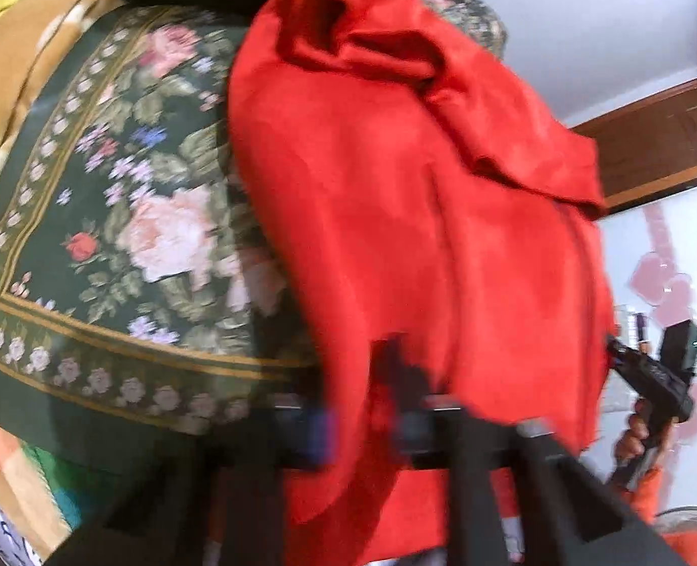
From this vantage point, how far off is the point at column 215, row 214? Round it.

Approximately 15 cm.

The point at column 353, row 185 — depth? Round it.

It's roughly 15 cm from the lens.

Tell me the distance between the camera and the point at column 623, row 220. Round it.

Estimated at 94 cm.

Am I right that the point at column 162, row 364 is closer to the camera than the point at column 288, row 364, or not?

yes

Find the distance between the point at column 270, row 456 and the camera. Round it.

Looks like 7 cm.

I want to know how far the point at column 187, row 310 is from the camera. Round it.

Roughly 13 cm.

